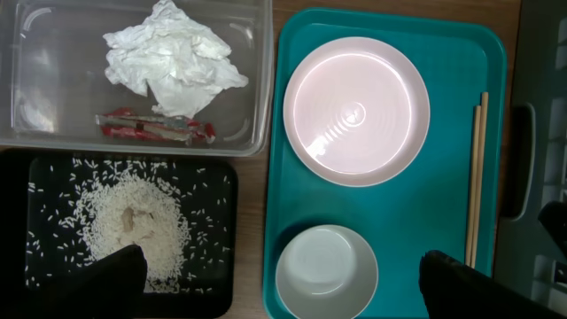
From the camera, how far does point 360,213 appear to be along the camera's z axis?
38.3 centimetres

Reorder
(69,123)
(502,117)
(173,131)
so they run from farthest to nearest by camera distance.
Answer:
(502,117), (69,123), (173,131)

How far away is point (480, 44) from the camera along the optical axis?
39.0 cm

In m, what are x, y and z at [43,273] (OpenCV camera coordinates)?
(-0.297, 0.140, 0.352)

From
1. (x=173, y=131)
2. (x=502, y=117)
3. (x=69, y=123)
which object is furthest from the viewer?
(x=502, y=117)

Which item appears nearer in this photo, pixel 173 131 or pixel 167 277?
pixel 173 131

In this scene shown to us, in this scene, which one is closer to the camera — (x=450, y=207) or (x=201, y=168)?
(x=201, y=168)

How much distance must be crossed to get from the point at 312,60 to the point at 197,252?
28.3 centimetres

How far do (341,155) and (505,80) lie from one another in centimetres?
24.5

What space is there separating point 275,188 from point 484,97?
310 millimetres

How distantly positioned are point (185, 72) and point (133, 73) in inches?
2.20

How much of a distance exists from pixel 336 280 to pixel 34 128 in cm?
42.0

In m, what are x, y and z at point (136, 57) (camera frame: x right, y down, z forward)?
(-0.163, -0.114, 0.317)

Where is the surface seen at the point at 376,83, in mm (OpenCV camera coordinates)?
(120, -101, 377)

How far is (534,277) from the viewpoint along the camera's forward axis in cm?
34.7

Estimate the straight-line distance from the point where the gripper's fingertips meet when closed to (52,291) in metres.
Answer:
0.060

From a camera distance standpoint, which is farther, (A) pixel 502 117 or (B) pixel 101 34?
(A) pixel 502 117

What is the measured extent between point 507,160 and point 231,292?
0.413 metres

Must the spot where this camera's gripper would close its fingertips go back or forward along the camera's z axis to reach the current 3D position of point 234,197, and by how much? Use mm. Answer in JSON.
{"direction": "forward", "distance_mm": 273}

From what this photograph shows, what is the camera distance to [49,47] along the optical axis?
1.130 ft

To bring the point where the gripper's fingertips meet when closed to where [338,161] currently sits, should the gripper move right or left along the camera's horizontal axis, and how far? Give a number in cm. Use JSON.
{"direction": "right", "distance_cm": 7.2}

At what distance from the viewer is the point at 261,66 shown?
0.365 m

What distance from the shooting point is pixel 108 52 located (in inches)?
12.40

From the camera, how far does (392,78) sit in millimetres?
376

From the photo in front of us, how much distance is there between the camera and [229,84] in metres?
0.351

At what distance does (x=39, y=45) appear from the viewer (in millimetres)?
343

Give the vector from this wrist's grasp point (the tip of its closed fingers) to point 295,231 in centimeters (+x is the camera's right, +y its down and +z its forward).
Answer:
(1.5, 5.9, 28.1)
